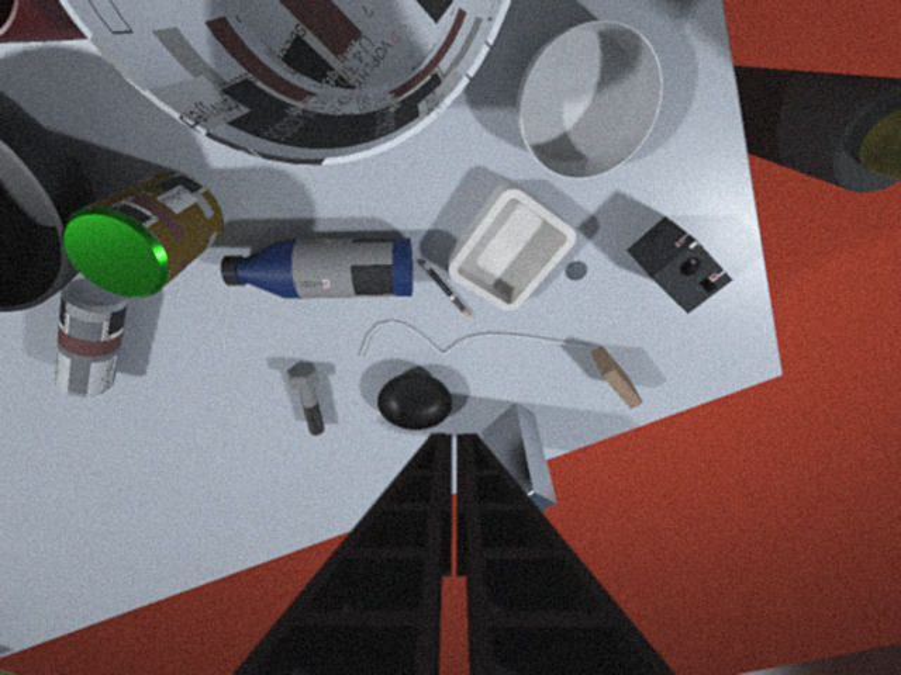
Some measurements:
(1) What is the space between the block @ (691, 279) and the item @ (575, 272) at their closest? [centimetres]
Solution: 4
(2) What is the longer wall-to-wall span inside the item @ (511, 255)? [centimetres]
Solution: 9
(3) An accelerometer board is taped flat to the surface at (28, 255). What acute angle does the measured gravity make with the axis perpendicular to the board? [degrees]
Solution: 57
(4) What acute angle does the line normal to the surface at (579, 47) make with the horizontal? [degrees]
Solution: 90
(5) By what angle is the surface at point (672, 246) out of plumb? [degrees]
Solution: 0
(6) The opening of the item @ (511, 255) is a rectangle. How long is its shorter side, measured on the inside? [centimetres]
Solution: 7
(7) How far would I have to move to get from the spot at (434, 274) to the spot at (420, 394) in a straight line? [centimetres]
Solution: 17
